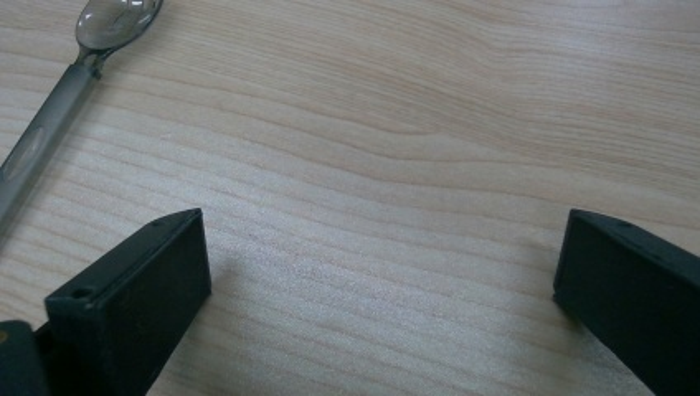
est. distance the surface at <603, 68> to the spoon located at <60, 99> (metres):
0.19
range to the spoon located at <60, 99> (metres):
0.12
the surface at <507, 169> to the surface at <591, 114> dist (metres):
0.04
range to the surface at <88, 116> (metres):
0.12
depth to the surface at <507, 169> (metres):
0.11
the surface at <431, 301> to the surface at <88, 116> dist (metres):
0.13
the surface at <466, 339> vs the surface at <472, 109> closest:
surface at <466, 339>
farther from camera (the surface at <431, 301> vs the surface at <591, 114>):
surface at <591, 114>
